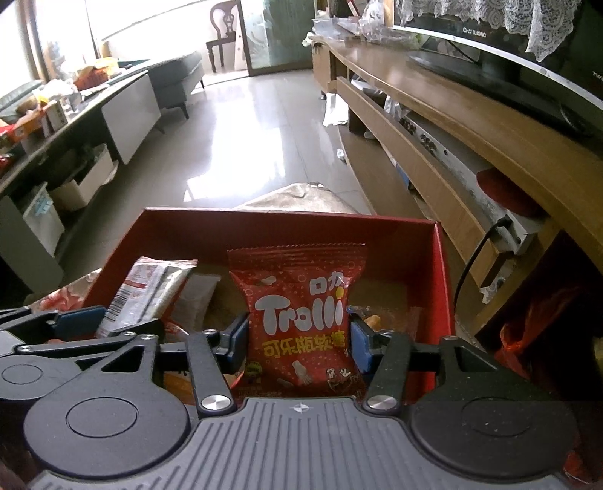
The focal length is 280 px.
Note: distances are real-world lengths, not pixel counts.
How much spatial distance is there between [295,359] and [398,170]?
2.028 ft

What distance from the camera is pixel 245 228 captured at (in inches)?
9.49

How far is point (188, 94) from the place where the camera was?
1.383 meters

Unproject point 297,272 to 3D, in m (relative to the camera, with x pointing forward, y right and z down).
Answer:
(0.132, -0.002, 0.008)

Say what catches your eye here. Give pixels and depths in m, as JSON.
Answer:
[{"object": "red Trolli gummy bag", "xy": [301, 301], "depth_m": 0.128}, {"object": "white packet", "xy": [150, 282], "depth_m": 0.200}, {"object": "box", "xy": [286, 222], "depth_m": 0.228}]

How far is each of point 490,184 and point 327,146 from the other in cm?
84.6

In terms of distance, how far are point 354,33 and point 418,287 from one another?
101.0 cm

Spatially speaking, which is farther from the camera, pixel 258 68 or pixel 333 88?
pixel 258 68

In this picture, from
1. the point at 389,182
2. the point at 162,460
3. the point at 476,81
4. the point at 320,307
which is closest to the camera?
the point at 162,460

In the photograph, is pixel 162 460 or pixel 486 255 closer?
pixel 162 460

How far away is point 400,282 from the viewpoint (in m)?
0.244

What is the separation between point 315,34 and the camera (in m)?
1.366

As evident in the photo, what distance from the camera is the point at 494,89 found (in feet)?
1.068

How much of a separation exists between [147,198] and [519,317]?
1.098 meters

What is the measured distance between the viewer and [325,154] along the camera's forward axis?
0.986 m

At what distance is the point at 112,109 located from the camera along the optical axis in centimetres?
77.9

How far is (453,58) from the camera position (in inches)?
21.48

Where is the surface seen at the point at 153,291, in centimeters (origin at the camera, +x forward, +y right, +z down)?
(19.4, -11.3, 2.8)
